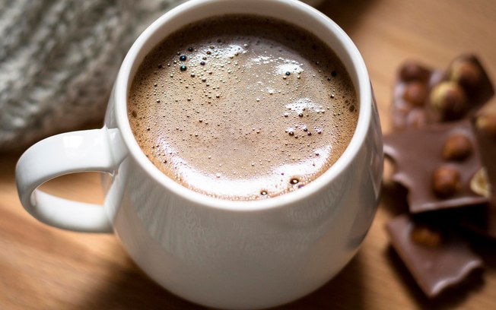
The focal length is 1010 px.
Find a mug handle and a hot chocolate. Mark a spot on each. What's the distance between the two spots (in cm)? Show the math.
Mug handle: at (61, 165), depth ≈ 32.0 cm
Hot chocolate: at (242, 106), depth ≈ 33.7 cm
Offset across the image ≈ 6.0 cm
Depth offset = 33.7 - 32.0 = 1.7 cm
Total distance = √(offset across the image² + depth offset²) = √(6.0² + 1.7²) = 6.2 cm
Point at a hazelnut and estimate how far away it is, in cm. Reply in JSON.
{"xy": [449, 101], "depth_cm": 40.5}
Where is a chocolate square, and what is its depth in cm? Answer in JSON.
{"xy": [429, 159], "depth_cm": 39.4}
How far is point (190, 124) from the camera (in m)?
0.332
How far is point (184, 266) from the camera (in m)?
0.323
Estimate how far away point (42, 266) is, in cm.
37.9
